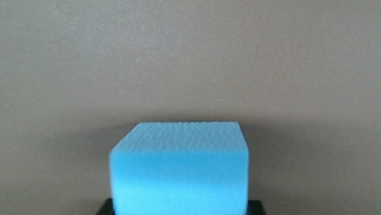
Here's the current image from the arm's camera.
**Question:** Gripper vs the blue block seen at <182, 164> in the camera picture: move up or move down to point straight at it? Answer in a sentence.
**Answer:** In my own camera frame, to point at the blue block seen at <182, 164> I have to go up.

